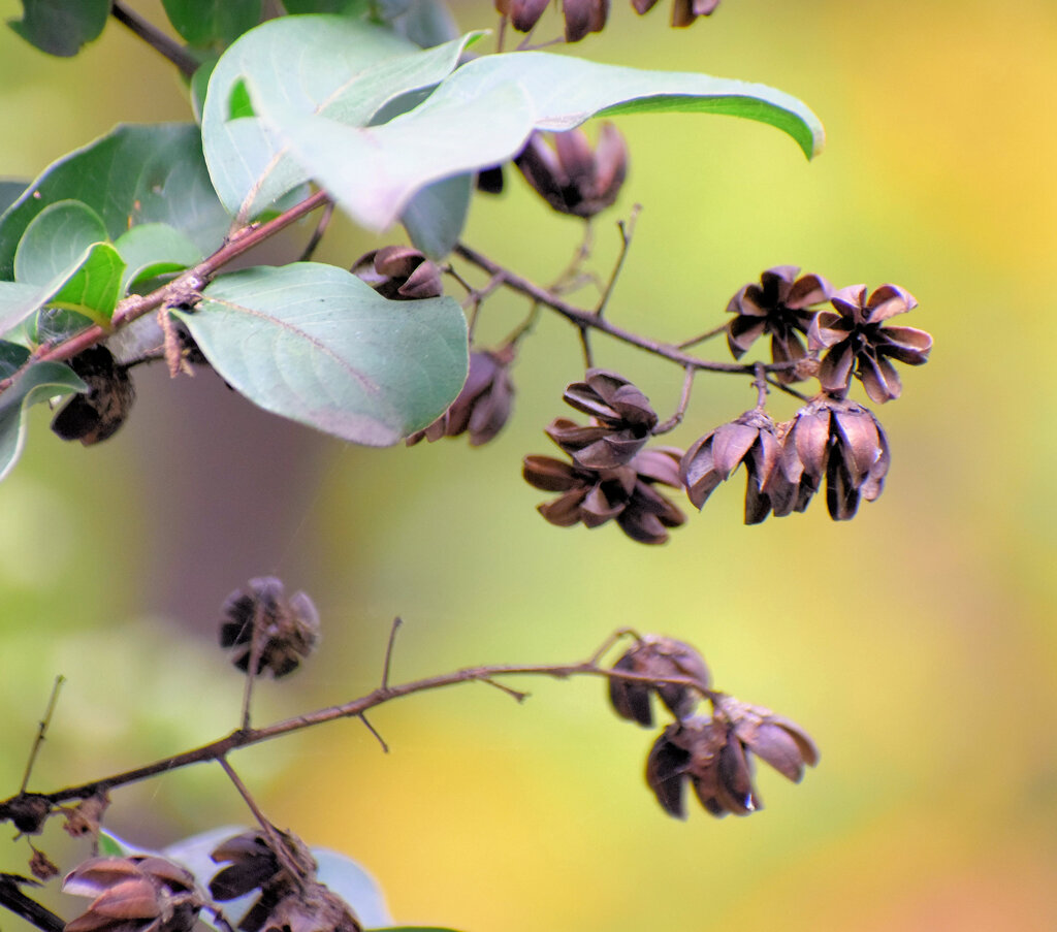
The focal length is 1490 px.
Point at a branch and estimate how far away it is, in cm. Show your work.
Location: (601, 322)
Edge pixels: (454, 250), (791, 366)
Apparent span = √((791 - 454)² + (366 - 250)²) = 356 px
Physical span ≈ 3.9 cm
Depth = focal length · physical span / apparent span = 1490 · 3.9 / 356 = 16.3 cm
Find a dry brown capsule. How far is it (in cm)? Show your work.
Location: (611, 493)
Edge pixels: (526, 481), (685, 517)
Apparent span = √((685 - 526)² + (517 - 481)²) = 163 px
Physical span ≈ 1.7 cm
Depth = focal length · physical span / apparent span = 1490 · 1.7 / 163 = 15.5 cm
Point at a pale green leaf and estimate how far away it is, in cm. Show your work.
Location: (332, 350)
Edge pixels: (173, 312), (460, 384)
Apparent span = √((460 - 173)² + (384 - 312)²) = 296 px
Physical span ≈ 2.5 cm
Depth = focal length · physical span / apparent span = 1490 · 2.5 / 296 = 12.6 cm
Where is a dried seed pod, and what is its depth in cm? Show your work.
Location: (867, 341)
Edge pixels: (822, 385), (913, 296)
Apparent span = √((913 - 822)² + (385 - 296)²) = 127 px
Physical span ≈ 1.2 cm
Depth = focal length · physical span / apparent span = 1490 · 1.2 / 127 = 14.1 cm
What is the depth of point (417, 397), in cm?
12.3
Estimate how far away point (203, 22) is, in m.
0.173
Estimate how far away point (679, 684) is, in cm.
16.1
